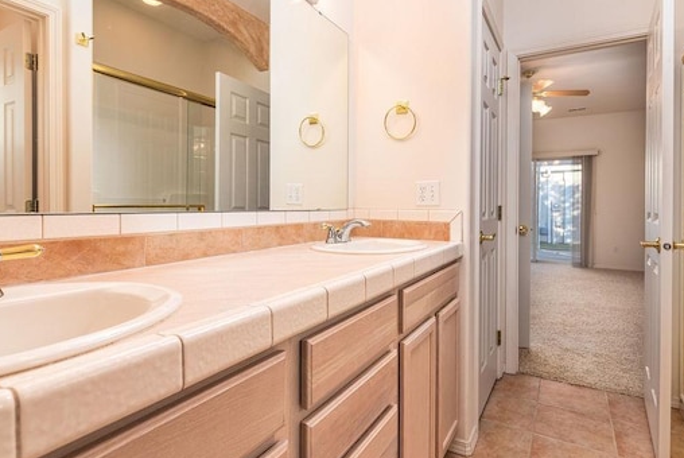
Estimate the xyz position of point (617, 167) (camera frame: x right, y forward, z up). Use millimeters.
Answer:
(4389, 5957, 979)

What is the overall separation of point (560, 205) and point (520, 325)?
5219mm

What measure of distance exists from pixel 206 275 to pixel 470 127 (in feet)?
4.14

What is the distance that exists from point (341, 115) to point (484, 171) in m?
0.76

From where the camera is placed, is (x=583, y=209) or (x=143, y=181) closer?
(x=143, y=181)

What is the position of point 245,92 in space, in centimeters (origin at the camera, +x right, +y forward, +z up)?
(-35, 141, 50)

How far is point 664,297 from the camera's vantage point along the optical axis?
4.89 feet

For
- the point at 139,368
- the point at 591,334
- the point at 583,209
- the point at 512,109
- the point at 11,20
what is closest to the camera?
the point at 139,368

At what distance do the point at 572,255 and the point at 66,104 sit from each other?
7.47 meters

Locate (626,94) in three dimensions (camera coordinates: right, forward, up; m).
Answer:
(3.79, 4.93, 1.78)

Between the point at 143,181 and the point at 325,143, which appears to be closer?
the point at 143,181

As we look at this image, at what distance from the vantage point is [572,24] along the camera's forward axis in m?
2.22

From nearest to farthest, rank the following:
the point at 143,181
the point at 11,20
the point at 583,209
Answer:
the point at 11,20
the point at 143,181
the point at 583,209

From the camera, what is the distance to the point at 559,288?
16.0 feet

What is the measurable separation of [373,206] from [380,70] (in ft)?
2.19

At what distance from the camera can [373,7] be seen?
1882mm

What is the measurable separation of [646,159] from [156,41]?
2.27 m

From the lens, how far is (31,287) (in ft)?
2.47

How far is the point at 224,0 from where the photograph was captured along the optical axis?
1.32 meters

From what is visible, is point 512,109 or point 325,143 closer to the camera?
point 325,143

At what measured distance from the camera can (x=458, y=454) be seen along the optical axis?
5.57 ft

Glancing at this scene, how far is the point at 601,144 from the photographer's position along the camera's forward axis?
606 cm

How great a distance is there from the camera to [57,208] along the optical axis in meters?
0.89
